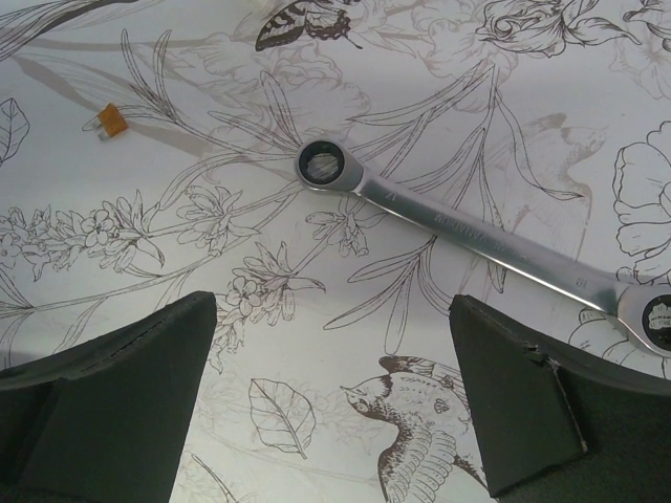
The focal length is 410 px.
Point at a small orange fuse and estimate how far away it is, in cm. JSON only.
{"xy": [110, 121], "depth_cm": 25.7}
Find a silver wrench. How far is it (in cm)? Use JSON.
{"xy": [640, 308], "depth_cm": 20.8}
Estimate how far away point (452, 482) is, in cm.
21.4
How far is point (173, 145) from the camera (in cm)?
25.3
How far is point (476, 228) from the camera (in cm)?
22.8
